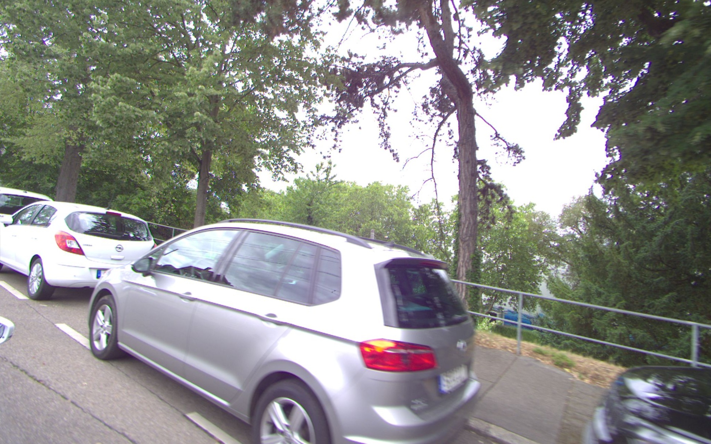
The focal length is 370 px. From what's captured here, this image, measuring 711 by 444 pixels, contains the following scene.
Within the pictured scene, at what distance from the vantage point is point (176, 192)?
25699 millimetres

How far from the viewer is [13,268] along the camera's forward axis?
6098 mm

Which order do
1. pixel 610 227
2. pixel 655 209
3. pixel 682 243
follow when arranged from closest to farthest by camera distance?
pixel 682 243, pixel 655 209, pixel 610 227

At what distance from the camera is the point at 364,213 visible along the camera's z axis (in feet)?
178

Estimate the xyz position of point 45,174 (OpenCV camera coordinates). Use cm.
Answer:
(-1874, -333, 2201)

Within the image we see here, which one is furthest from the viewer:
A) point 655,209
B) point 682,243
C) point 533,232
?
point 533,232

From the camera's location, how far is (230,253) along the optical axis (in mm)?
2967

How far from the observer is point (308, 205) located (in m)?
24.8

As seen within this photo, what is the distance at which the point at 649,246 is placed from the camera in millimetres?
12181

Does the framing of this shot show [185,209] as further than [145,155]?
Yes

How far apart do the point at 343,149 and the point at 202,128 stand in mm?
7318

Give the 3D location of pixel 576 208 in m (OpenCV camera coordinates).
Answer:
(20.63, -2.12, 34.33)

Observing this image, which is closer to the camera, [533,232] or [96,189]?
[96,189]

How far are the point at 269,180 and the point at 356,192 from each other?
145 feet

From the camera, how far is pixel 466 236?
9.74 m

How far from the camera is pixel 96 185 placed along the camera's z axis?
25614 mm

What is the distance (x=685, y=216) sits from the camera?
12403 millimetres

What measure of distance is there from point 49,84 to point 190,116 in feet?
18.3

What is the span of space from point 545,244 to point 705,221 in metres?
24.8

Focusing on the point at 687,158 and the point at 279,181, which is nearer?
the point at 687,158

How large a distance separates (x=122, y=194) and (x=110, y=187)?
3.08 ft

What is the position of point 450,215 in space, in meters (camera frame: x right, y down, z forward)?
(11.26, -1.90, 44.13)

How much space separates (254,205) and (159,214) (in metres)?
13.9
